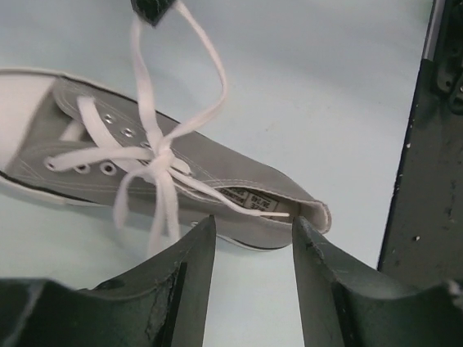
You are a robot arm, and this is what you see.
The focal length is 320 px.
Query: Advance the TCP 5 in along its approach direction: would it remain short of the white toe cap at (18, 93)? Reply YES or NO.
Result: NO
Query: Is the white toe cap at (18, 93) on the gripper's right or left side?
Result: left
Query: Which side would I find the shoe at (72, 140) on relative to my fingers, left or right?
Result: left
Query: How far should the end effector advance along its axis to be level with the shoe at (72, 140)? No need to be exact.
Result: 3 in
